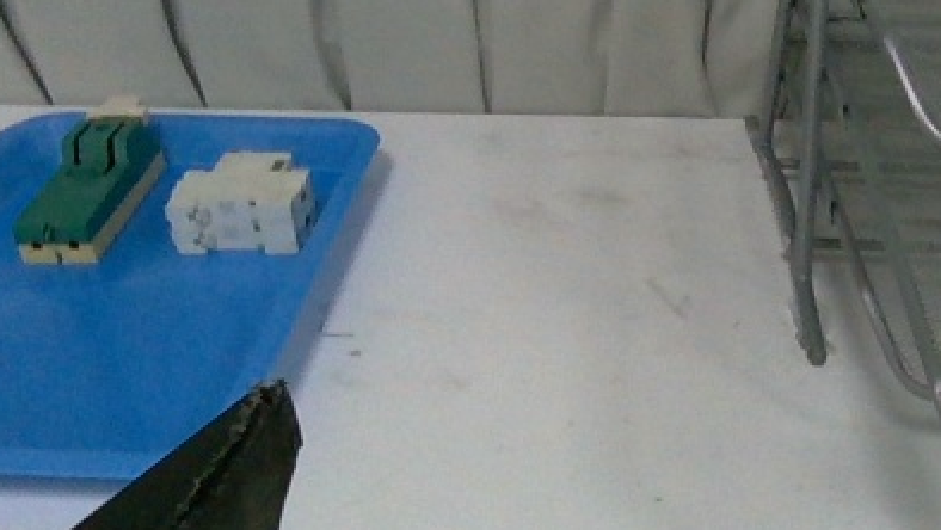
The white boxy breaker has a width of 8.4 cm.
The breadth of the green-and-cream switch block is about 5.7 cm.
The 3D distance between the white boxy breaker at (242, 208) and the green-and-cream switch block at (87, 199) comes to 10.0 cm.
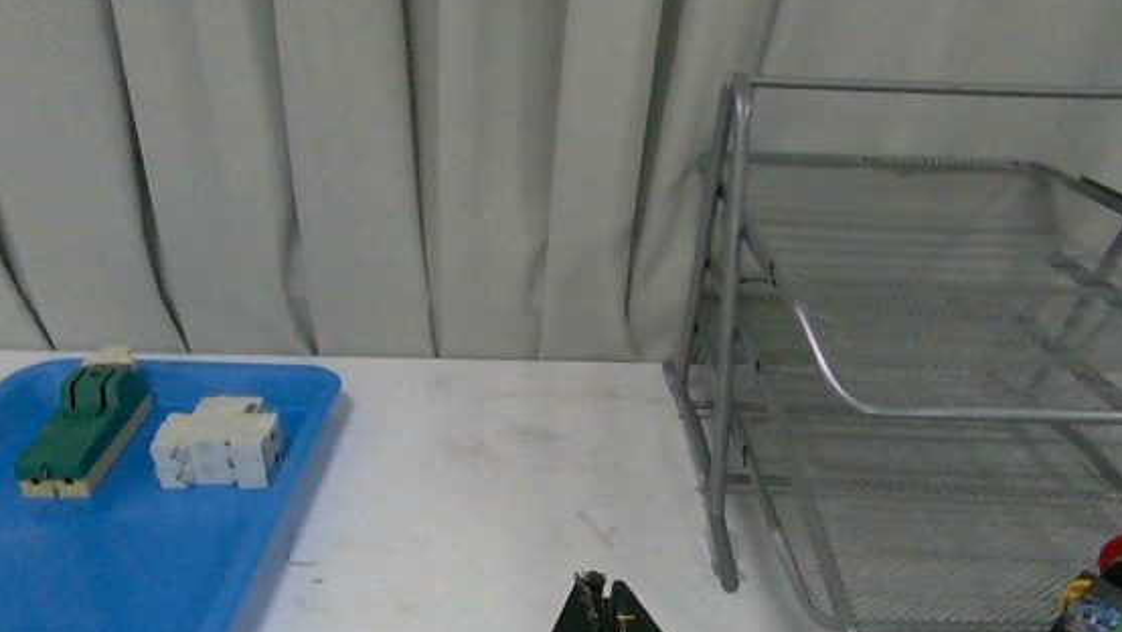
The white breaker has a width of 8.4 cm.
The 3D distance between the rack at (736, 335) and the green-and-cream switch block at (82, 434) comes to 44.3 cm.
